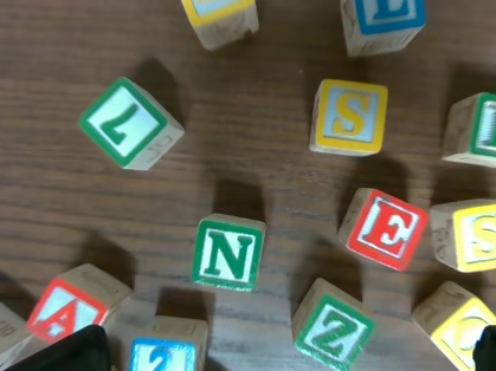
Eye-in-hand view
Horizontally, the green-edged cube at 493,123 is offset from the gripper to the right.
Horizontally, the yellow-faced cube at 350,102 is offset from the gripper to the right.
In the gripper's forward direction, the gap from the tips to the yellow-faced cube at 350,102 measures 10.5 centimeters.
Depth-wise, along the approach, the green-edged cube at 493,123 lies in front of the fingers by 10.4 centimeters.
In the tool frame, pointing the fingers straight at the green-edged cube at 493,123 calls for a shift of 9.3 centimeters to the right and 3.2 centimeters up.
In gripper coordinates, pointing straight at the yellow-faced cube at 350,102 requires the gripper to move up.
